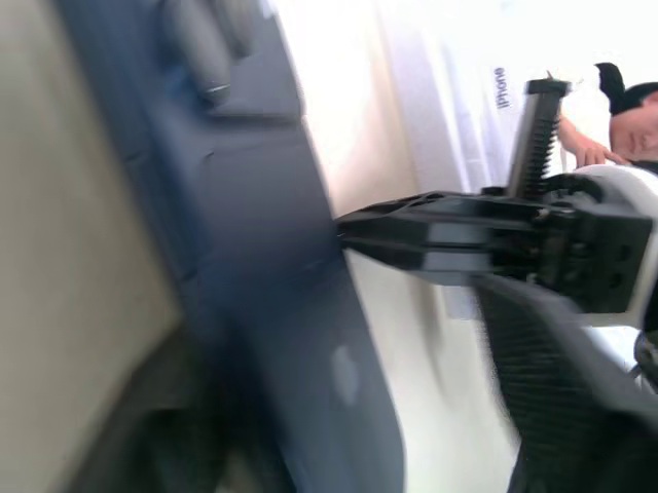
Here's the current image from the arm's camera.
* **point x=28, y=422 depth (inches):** 2.7
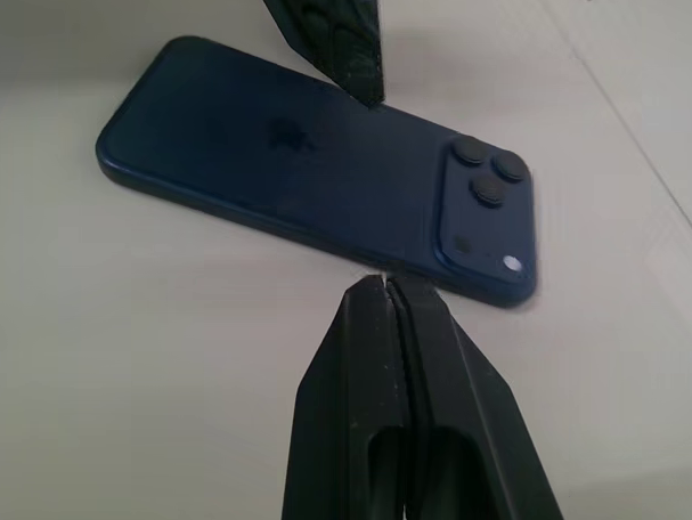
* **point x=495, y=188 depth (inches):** 7.4
